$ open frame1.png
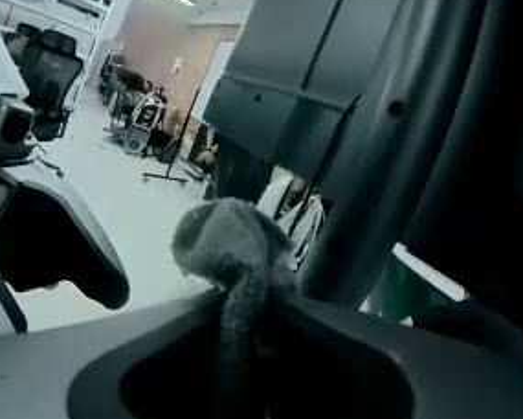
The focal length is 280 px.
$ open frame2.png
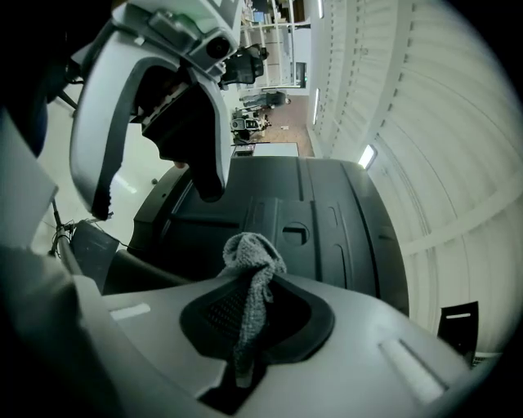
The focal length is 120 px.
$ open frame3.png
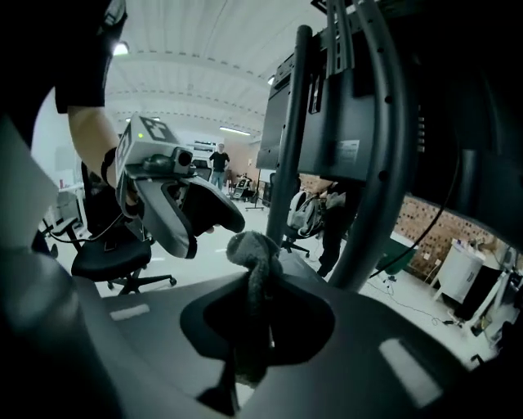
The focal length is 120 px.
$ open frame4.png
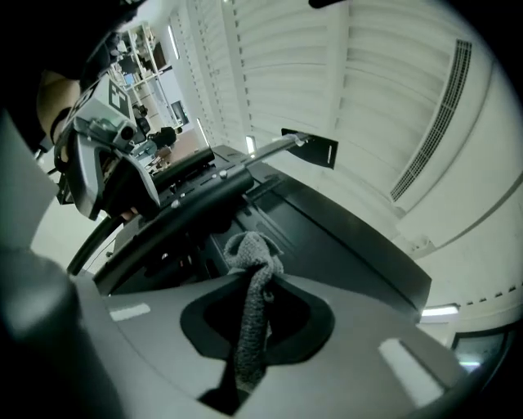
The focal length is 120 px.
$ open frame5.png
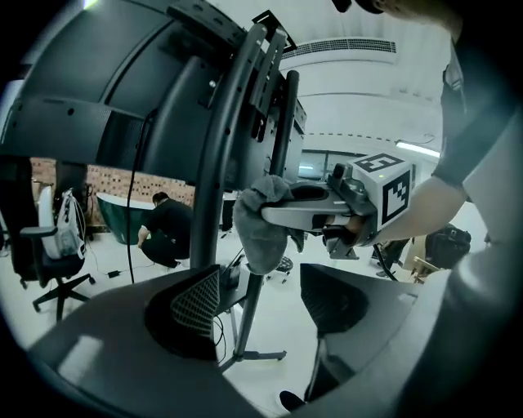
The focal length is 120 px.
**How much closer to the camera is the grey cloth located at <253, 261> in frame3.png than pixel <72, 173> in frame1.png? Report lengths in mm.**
2175 mm.

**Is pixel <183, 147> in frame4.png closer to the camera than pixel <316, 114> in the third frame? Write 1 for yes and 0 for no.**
0

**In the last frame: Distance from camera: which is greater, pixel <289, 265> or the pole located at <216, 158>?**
Pixel <289, 265>.

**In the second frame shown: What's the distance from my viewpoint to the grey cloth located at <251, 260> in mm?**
92 mm.

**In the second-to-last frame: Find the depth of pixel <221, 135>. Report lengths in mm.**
3523 mm.

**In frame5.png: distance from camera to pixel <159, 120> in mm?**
176 mm.

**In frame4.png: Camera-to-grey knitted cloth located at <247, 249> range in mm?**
98 mm.

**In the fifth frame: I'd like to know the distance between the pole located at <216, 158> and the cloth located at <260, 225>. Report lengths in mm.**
130 mm.

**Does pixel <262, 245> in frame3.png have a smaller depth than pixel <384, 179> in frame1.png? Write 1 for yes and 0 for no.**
1

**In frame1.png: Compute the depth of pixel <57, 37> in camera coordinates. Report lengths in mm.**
1678 mm.

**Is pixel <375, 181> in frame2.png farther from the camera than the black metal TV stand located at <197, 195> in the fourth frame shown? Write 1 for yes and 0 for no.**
1

